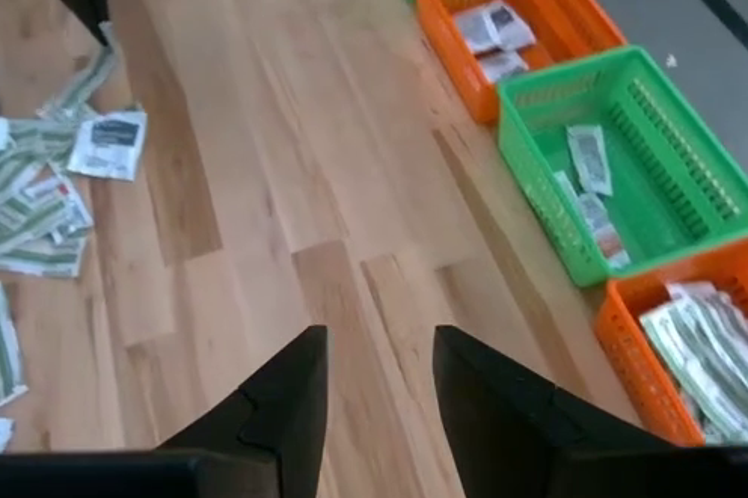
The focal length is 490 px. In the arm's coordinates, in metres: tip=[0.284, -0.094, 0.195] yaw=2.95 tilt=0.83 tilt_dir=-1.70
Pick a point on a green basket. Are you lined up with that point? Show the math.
Green basket: pixel (685, 205)
Where the gripper would land if it went straight down: (379, 446)
Gap right in the image ≈ 0.212 m
Gap up in the image ≈ 0.151 m
Image right, in the arm's axes = (cos(yaw), sin(yaw)) = (cos(2.95), sin(2.95)) = (-0.982, 0.190)
Image up, in the arm's axes = (-sin(yaw), cos(yaw)) = (-0.190, -0.982)
Move = gap right × image right + gap up × image up = 0.212 × (-0.982, 0.190) + 0.151 × (-0.190, -0.982) = (-0.237, -0.108) m
Target = tip + move = (0.284, -0.094) + (-0.237, -0.108) = (0.047, -0.202) m
Length of the move = √((-0.237)² + (-0.108)²) = 0.260 m
Lined up (within 0.02 m)? 0.260 ≥ 0.02, so no
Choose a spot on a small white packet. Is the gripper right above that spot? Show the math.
Small white packet: pixel (584, 136)
Where the gripper would land if it went straight down: (379, 446)
Gap right in the image ≈ 0.161 m
Gap up in the image ≈ 0.220 m
Image right, in the arm's axes = (cos(yaw), sin(yaw)) = (cos(2.95), sin(2.95)) = (-0.982, 0.190)
Image up, in the arm's axes = (-sin(yaw), cos(yaw)) = (-0.190, -0.982)
Move = gap right × image right + gap up × image up = 0.161 × (-0.982, 0.190) + 0.220 × (-0.190, -0.982) = (-0.200, -0.185) m
Target = tip + move = (0.284, -0.094) + (-0.200, -0.185) = (0.084, -0.279) m
Length of the move = √((-0.200)² + (-0.185)²) = 0.272 m
Lined up (within 0.02 m)? 0.272 ≥ 0.02, so no
